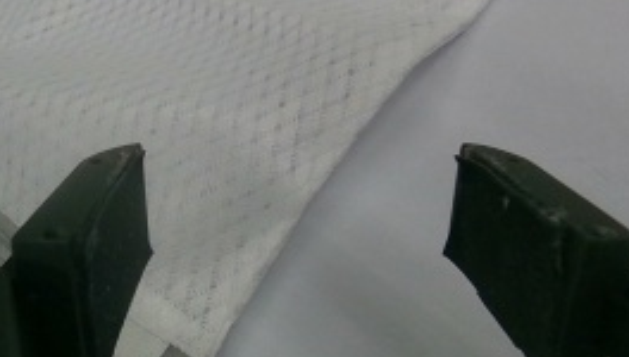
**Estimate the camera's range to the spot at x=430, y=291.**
14.9 cm

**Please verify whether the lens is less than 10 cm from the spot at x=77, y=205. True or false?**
true

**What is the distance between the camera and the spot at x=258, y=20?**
18.9 cm

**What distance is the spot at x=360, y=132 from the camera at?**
16.7 cm

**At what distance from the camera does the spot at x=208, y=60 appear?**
18.0 cm

